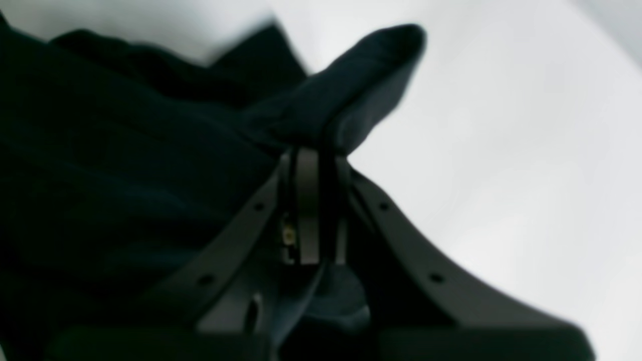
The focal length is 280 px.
The distance between the lens and pixel (79,15) is 274 mm.
The distance between the lens and pixel (269,205) is 84 mm.
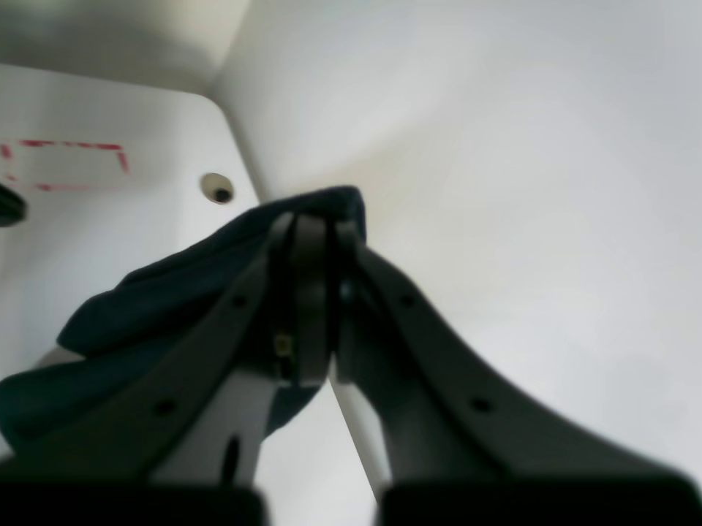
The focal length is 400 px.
The distance between the lens and pixel (67,234) is 525 mm.
The distance between the lens and pixel (292,31) is 680 mm.
